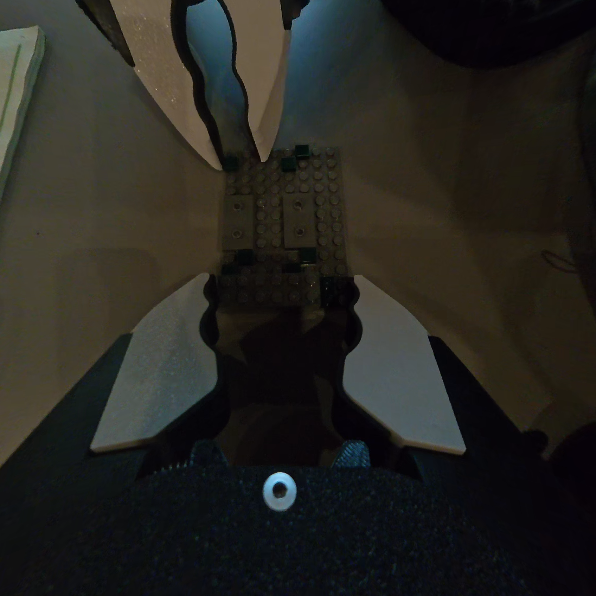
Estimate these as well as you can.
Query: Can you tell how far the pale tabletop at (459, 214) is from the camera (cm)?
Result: About 16.1 centimeters
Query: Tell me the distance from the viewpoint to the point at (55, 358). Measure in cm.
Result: About 13.4 centimeters
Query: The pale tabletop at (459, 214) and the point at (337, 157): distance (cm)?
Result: About 7.6 centimeters
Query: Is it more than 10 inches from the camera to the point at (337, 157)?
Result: Nope
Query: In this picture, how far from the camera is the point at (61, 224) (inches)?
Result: About 6.0 inches
